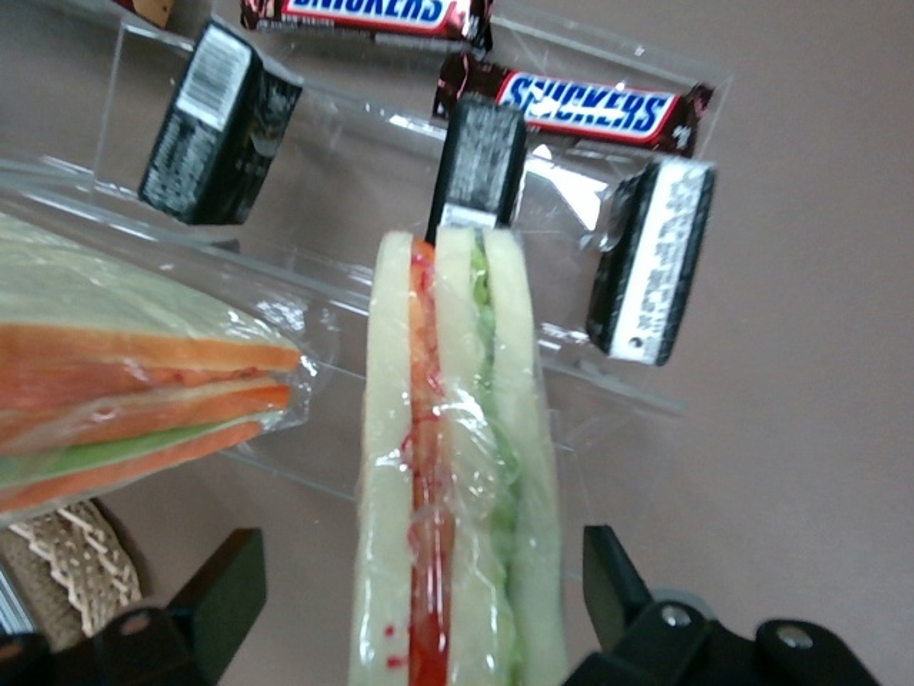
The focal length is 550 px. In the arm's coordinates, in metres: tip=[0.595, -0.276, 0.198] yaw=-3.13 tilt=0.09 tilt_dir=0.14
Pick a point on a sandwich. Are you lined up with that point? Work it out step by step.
Sandwich: at (457, 488)
Spot straight below the gripper: (428, 532)
Offset right in the image ≈ 0.010 m
Offset up in the image ≈ 0.021 m
Image right, in the arm's axes = (cos(yaw), sin(yaw)) = (cos(-3.13), sin(-3.13)) = (-1.000, -0.012)
Image up, in the arm's axes = (-sin(yaw), cos(yaw)) = (0.012, -1.000)
Move = offset right * image right + offset up * image up = 0.010 * (-1.000, -0.012) + 0.021 * (0.012, -1.000) = (-0.010, -0.021) m
Target = tip + move = (0.595, -0.276) + (-0.010, -0.021) = (0.585, -0.297) m
Distance to move = sqrt((-0.010)^2 + (-0.021)^2) = 0.023 m
Lined up (within 0.02 m)? 0.023 >= 0.02, so no
